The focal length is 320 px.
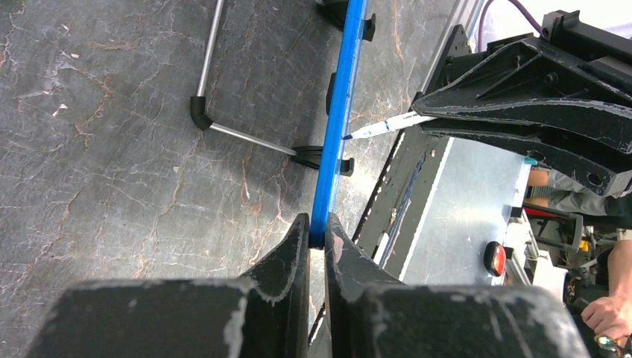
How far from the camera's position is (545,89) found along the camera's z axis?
0.198 metres

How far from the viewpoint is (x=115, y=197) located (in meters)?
0.209

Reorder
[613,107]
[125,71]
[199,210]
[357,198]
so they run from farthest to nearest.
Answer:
[357,198] → [199,210] → [125,71] → [613,107]

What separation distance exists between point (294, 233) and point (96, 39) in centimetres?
18.6

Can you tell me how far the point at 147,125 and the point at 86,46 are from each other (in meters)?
0.056

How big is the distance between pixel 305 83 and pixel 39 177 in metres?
0.219

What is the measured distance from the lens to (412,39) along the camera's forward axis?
0.452m

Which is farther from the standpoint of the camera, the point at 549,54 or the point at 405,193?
the point at 405,193

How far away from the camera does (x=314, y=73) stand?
12.81 inches

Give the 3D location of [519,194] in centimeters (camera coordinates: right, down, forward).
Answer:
(53.8, 3.9, 86.7)

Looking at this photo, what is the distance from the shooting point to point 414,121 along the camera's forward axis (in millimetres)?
232

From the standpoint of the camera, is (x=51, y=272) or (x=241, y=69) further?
(x=241, y=69)

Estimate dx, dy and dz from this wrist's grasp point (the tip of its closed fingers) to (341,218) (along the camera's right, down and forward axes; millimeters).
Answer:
(25, 25, 216)

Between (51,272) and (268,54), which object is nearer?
(51,272)

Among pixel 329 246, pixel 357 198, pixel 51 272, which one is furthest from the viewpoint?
pixel 357 198

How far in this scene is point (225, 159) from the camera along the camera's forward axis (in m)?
0.262

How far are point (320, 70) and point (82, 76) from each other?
0.206 metres

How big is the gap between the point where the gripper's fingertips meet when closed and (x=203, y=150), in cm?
14.0

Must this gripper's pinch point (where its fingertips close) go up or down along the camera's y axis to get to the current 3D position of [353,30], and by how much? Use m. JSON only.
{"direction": "up", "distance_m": 0.074}

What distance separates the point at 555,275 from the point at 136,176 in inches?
43.12

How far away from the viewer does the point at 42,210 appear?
18.4 cm

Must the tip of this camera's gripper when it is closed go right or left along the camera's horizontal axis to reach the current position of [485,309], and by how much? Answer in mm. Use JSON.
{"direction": "right", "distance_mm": 19}

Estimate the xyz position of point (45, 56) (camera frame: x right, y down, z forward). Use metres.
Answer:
(-0.157, -0.070, 0.181)

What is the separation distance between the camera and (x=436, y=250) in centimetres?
53.0

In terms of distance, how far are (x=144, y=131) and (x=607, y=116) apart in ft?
0.888

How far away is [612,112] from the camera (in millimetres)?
157

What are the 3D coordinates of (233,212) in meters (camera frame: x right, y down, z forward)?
(-0.073, 0.028, 0.270)
